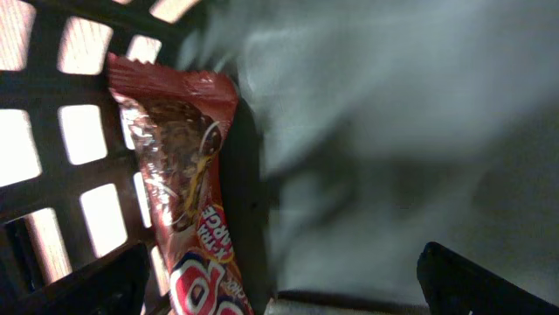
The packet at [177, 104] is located 65mm from the end effector's fingertips.
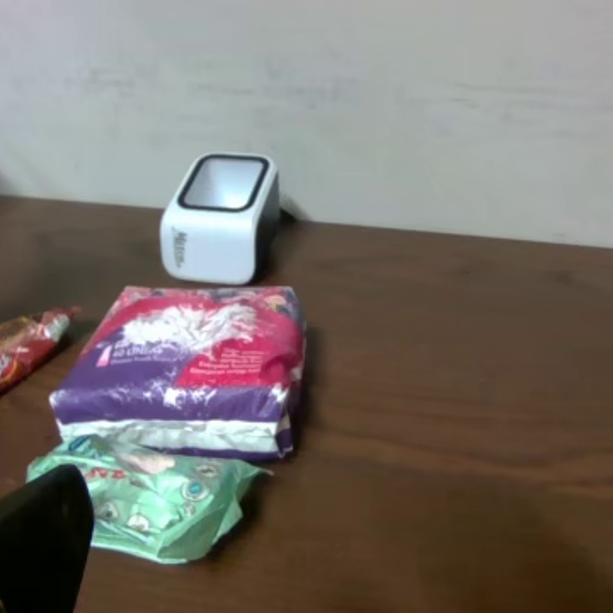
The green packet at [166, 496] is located 190mm from the end effector's fingertips.
